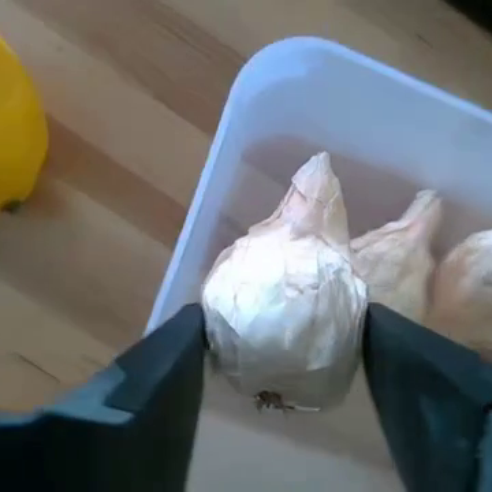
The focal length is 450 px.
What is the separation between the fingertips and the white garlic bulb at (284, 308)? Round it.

about 0.02 m

